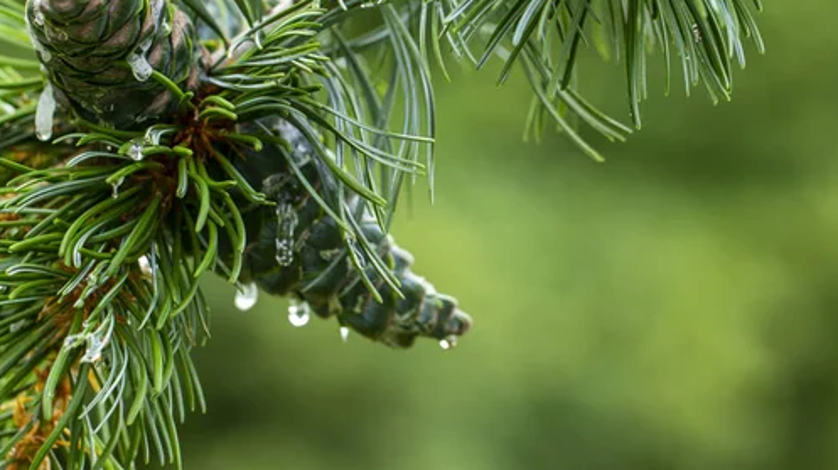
The young pine cone @ 326,256 sits 39.8 cm from the camera.
Straight-line distance, the spot at 123,288 to the hanging droplet @ 285,233: 4.1 cm.
The hanging droplet @ 285,233 sits 39.0 cm from the camera.
The camera sees the spot at 705,41 at a depth of 36.0 cm.
The distance from the young pine cone @ 326,256 to the spot at 705,41 is 10.8 cm.
The camera sees the spot at 123,288 at a depth of 38.5 cm.
The camera depth at the spot at 253,214 is 39.3 cm.
From where the picture was taken, the spot at 744,12 is about 36.5 cm away.
